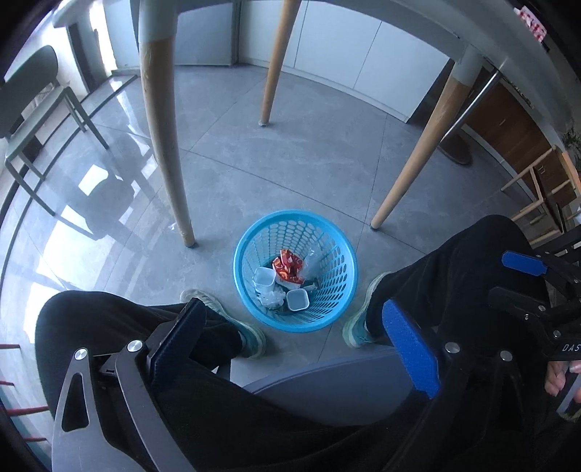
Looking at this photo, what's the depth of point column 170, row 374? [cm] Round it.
7 cm.
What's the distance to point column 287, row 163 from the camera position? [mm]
Estimated at 868 mm.
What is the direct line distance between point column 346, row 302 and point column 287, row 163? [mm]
620 mm
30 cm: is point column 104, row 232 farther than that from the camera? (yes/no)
Yes.
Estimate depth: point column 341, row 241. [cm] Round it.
Close to 51 cm.
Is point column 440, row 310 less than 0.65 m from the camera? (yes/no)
Yes.
